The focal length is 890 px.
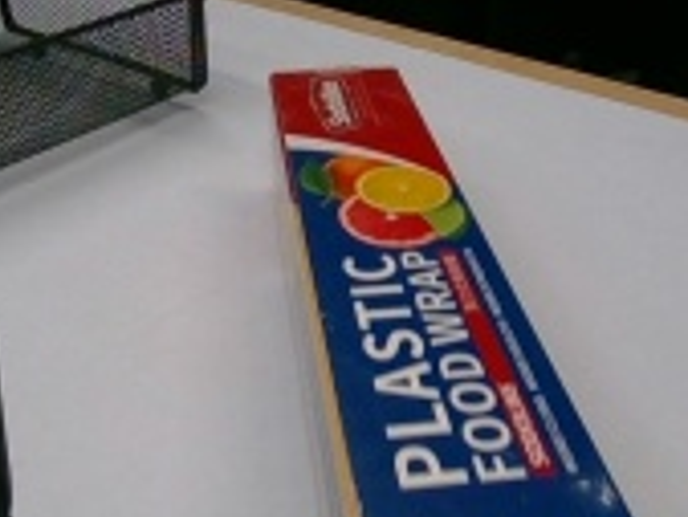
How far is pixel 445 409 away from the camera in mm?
190

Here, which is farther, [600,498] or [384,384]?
[384,384]

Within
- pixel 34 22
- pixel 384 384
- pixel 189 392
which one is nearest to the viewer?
pixel 384 384

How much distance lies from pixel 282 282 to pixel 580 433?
6.48 inches

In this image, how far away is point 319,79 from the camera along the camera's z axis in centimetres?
35.1

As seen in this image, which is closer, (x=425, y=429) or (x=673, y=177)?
(x=425, y=429)

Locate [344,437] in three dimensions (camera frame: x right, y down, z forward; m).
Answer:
(0.000, 0.037, 0.182)

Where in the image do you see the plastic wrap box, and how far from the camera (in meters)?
(453, 429), 0.185 meters

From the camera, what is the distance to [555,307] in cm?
31.9

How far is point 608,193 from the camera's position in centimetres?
39.1

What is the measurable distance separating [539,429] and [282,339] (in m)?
0.13

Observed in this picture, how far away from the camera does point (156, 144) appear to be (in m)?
0.43

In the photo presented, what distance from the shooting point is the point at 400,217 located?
0.26 metres

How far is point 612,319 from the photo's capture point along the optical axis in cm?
31.4

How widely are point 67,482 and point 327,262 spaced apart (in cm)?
9.7

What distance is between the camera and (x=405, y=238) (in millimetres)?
251

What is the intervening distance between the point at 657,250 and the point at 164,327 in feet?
0.64

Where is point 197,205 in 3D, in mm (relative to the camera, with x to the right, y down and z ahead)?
(-63, -22, 377)
